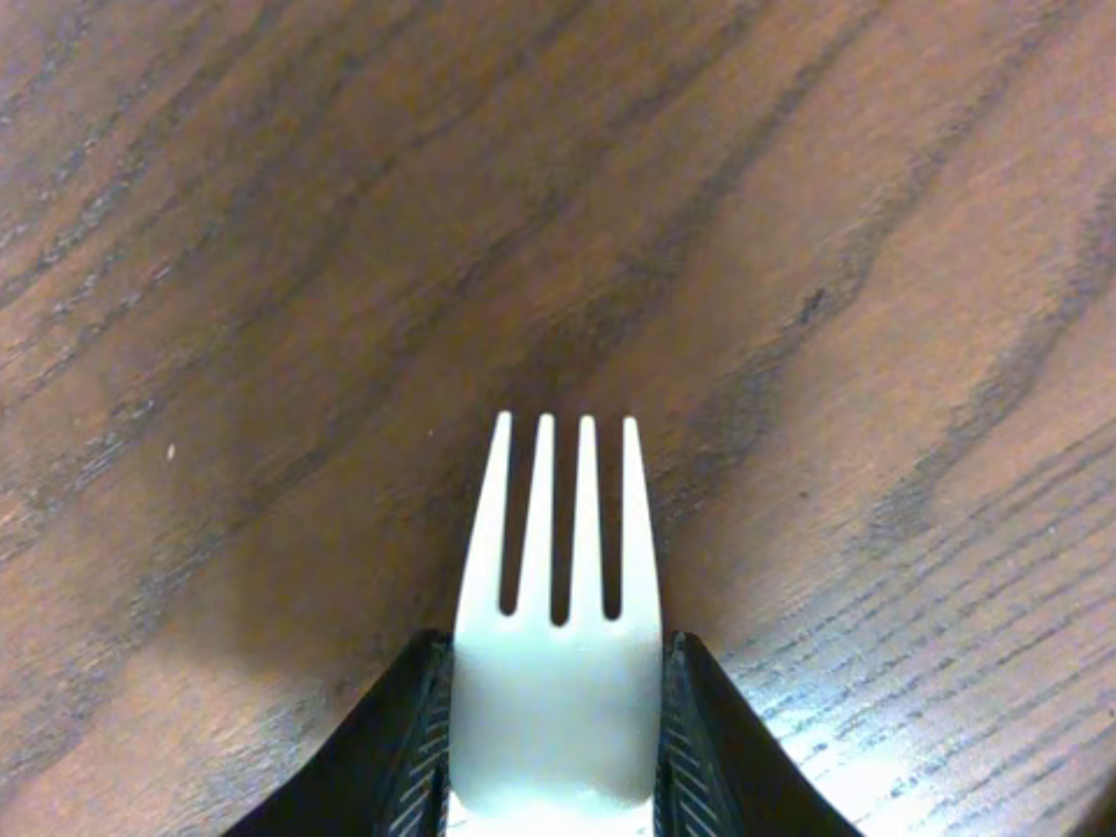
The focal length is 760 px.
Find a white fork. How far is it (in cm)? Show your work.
Location: (554, 698)
Opposite edges: (459, 617), (659, 625)
Apparent span = sqrt((659 - 459)**2 + (625 - 617)**2) = 200 px
Real span ~ 2.4 cm
Distance from the camera = focal length * real span / apparent span = 760 * 2.4 / 200 = 9.1 cm
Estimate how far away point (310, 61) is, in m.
0.092
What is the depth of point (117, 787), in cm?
10.3
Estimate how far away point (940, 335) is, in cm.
9.3
